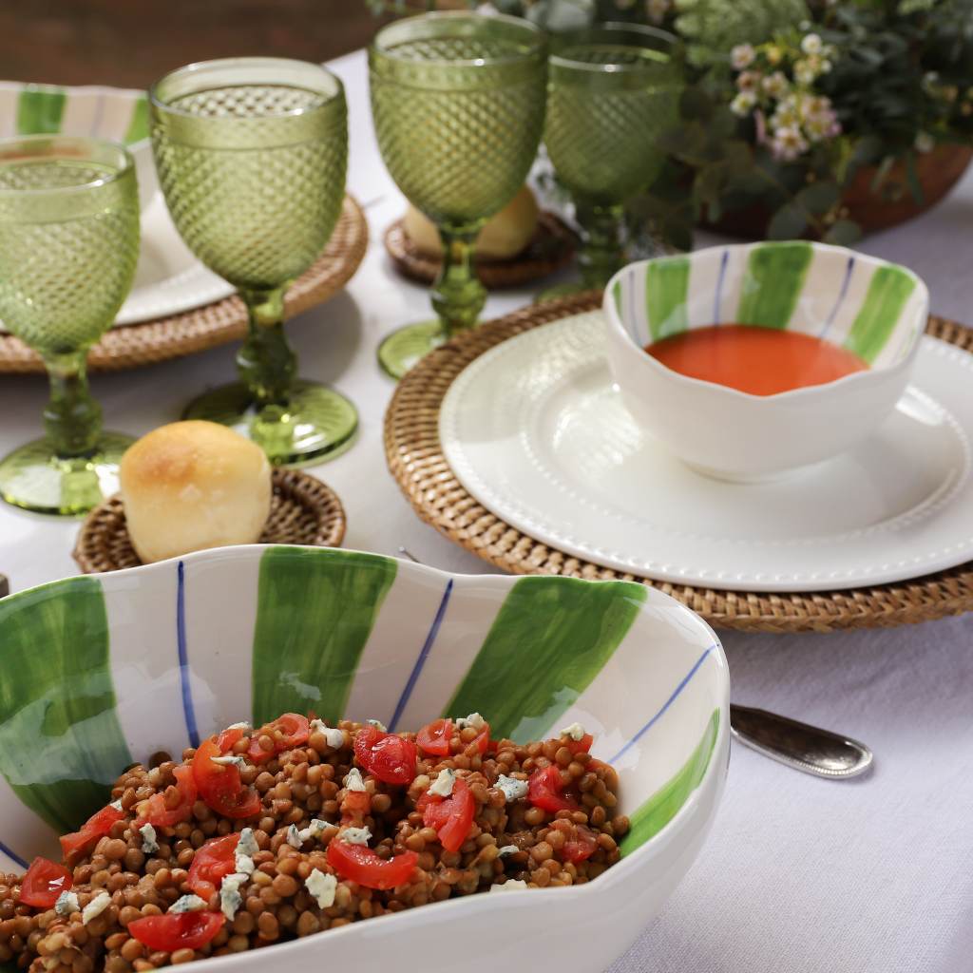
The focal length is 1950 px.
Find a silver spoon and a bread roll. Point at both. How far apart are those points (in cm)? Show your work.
Silver spoon: at (788, 737), depth ≈ 72.0 cm
Bread roll: at (193, 489), depth ≈ 78.1 cm
Difference in the image plane ≈ 24.6 cm
Depth difference = 78.1 - 72.0 = 6.1 cm
Total distance = sqrt(difference in the image plane^2 + depth difference^2) = sqrt(24.6^2 + 6.1^2) = 25.3 cm
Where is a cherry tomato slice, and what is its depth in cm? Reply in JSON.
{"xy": [176, 930], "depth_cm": 58.6}
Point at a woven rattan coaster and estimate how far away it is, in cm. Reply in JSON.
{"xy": [284, 524], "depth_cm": 83.2}
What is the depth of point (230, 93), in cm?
92.0
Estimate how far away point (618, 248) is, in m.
1.03
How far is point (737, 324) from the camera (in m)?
0.89
